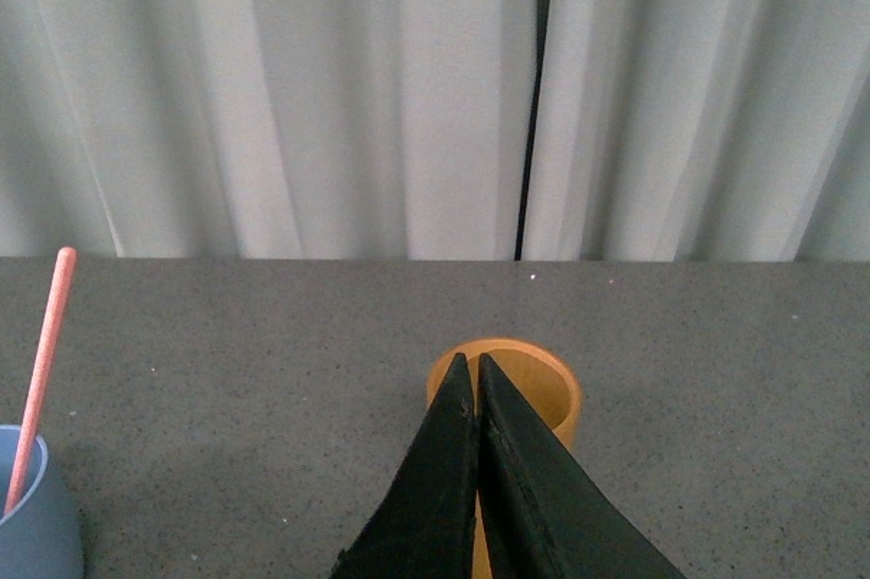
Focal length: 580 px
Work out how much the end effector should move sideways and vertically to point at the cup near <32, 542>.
Left by 20 cm, down by 20 cm
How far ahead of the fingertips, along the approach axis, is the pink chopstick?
14 cm
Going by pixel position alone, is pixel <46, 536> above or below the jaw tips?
Below
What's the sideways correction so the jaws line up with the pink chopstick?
Left by 17 cm
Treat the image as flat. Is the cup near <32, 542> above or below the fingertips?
Below
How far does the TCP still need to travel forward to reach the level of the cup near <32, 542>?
9 cm
